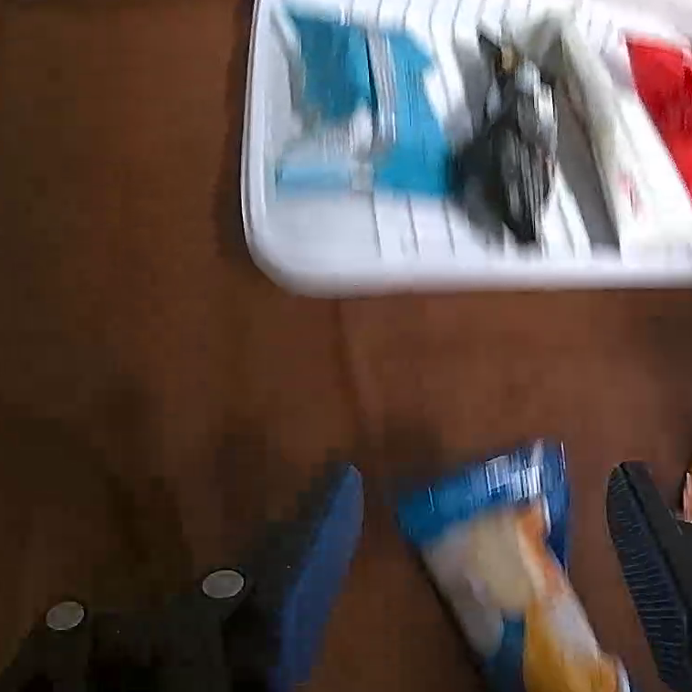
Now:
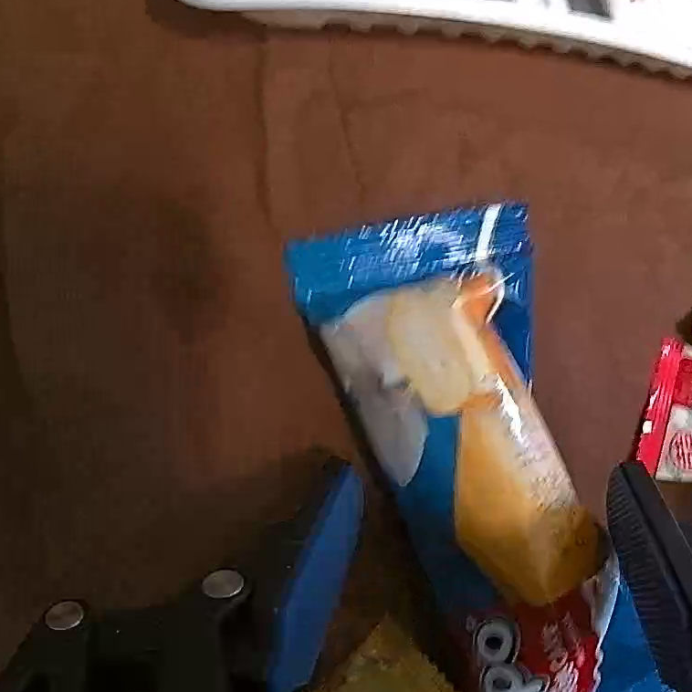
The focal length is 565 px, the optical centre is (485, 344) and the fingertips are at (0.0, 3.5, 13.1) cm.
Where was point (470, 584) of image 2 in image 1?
out of view
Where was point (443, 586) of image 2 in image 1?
out of view
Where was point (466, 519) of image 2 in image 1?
[534, 678]
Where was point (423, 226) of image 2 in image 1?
[488, 468]
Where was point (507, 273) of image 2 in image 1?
[552, 503]
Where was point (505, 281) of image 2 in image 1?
[551, 509]
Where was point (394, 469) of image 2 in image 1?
[481, 649]
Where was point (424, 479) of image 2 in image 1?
[503, 655]
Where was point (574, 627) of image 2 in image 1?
out of view
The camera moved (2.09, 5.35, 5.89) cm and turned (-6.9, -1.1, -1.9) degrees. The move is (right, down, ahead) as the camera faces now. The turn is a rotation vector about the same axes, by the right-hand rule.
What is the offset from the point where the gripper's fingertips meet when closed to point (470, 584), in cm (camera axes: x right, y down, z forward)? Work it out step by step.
Same point in image 1: out of view, so can't triangulate
Estimated depth ≈ 12.2 cm
Right of the camera ≈ -0.3 cm
Down from the camera ≈ 5.6 cm
From the fingertips = (right, down, depth) − fingertips = (-0.3, 5.6, 12.2) − (0.0, 3.5, 13.1) = (-0.3, 2.1, -0.9) cm
Between the fingers? maybe
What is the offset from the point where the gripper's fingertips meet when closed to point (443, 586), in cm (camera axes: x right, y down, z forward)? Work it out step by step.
Same point in image 1: out of view, so can't triangulate
Estimated depth ≈ 12.4 cm
Right of the camera ≈ -1.0 cm
Down from the camera ≈ 5.7 cm
From the fingertips = (right, down, depth) − fingertips = (-1.0, 5.7, 12.4) − (0.0, 3.5, 13.1) = (-1.0, 2.2, -0.7) cm
Between the fingers? no
